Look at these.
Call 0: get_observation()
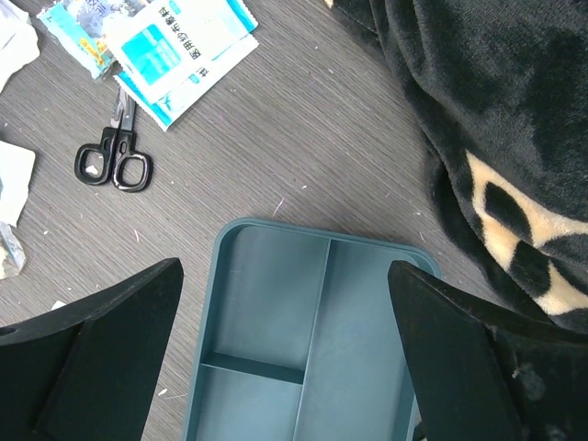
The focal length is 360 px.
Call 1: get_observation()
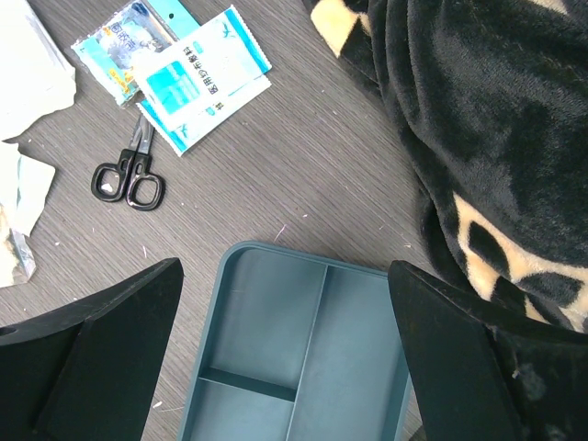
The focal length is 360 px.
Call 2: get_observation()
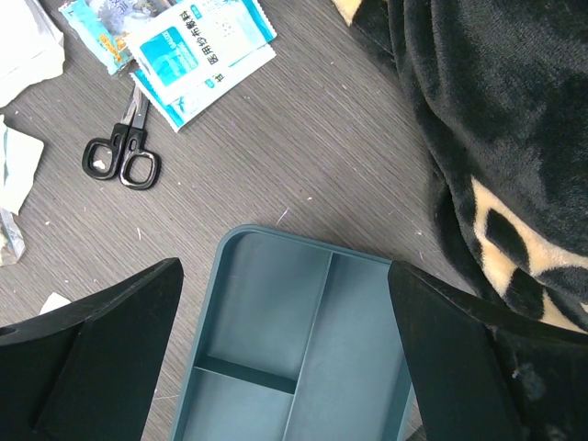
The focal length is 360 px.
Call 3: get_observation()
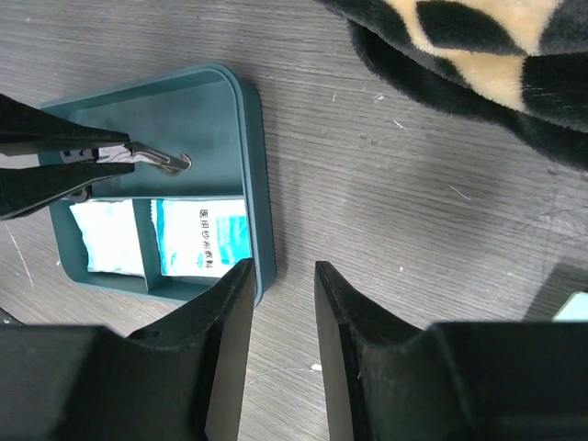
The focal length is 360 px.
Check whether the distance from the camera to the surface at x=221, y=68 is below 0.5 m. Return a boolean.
True
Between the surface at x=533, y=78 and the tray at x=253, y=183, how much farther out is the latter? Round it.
0.07 m
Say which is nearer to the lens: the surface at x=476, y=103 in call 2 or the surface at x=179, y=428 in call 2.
The surface at x=476, y=103 in call 2
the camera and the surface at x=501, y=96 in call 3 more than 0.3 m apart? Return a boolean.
False
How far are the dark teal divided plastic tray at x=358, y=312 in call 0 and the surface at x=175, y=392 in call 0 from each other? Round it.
0.16 m
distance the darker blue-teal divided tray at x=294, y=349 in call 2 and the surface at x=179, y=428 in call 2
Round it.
0.10 m
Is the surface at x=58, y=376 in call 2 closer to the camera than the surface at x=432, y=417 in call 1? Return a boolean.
True
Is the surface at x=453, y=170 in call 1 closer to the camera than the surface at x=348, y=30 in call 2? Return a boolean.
True
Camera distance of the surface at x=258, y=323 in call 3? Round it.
0.27 m
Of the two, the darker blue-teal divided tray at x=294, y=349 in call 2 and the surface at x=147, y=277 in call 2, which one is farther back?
The darker blue-teal divided tray at x=294, y=349 in call 2
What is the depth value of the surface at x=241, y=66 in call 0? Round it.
0.28 m
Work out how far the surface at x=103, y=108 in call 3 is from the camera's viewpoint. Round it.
0.29 m
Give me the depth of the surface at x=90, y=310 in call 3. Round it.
0.37 m
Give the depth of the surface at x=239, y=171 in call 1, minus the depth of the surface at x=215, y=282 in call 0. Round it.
0.05 m
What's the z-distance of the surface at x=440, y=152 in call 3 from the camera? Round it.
0.19 m
